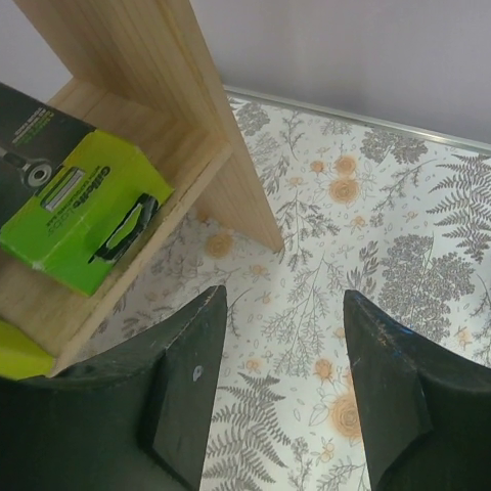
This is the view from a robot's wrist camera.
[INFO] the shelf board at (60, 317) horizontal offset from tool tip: 156 millimetres left.
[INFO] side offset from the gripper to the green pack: 143 millimetres left.
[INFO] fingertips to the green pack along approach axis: 110 millimetres.
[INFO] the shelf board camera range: 276 millimetres.
